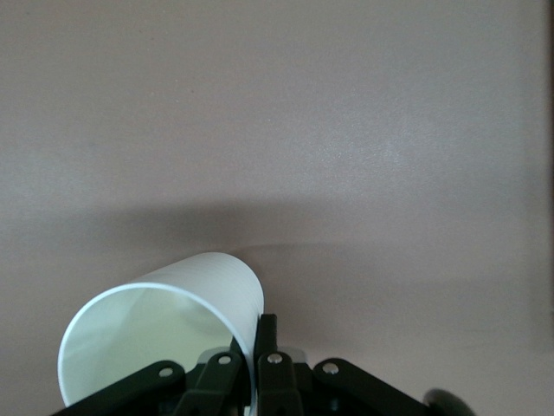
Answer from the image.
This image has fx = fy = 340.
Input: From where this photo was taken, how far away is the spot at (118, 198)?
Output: roughly 219 millimeters
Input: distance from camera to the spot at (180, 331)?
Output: roughly 196 millimeters
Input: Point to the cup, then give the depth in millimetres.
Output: (174, 321), 197 millimeters
